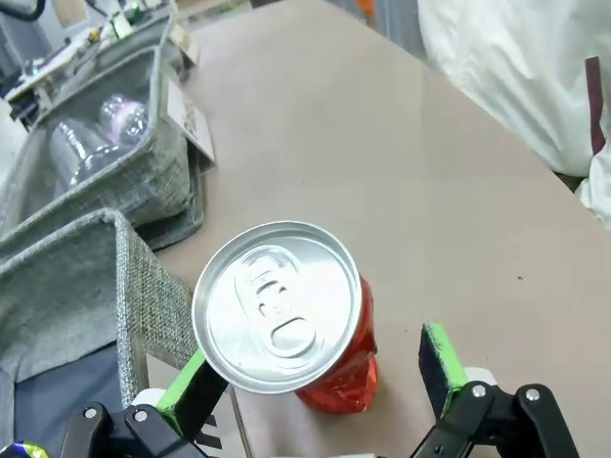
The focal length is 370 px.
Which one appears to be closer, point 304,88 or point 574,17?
point 574,17

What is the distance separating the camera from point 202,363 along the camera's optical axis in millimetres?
113

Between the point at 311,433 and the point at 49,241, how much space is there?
8.34 inches

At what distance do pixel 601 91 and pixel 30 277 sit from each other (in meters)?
0.567

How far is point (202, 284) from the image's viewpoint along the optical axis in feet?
0.369

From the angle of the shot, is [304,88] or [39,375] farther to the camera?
[304,88]

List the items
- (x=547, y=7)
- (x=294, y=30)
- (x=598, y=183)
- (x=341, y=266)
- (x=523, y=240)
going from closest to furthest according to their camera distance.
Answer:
(x=341, y=266) → (x=523, y=240) → (x=547, y=7) → (x=598, y=183) → (x=294, y=30)

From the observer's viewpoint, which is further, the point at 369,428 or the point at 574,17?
the point at 574,17

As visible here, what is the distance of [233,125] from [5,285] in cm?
30.7

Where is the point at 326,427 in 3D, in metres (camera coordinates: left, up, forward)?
(-0.012, -0.111, 0.186)

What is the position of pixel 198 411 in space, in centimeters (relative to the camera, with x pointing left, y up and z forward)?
(3.5, -5.8, 10.5)

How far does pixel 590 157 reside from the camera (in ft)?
1.067

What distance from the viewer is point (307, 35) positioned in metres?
0.590

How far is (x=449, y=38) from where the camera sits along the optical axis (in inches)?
15.21

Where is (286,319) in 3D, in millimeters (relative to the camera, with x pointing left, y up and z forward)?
(6, -26, 105)

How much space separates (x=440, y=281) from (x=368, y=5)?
2678mm

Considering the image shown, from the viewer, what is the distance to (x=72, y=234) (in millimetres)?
215

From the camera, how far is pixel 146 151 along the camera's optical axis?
258 mm

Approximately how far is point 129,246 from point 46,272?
11.2 centimetres

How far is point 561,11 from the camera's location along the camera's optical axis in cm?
26.0

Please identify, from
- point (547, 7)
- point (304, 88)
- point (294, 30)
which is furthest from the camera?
point (294, 30)

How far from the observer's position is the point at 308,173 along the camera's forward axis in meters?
0.334

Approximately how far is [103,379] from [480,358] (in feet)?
0.828
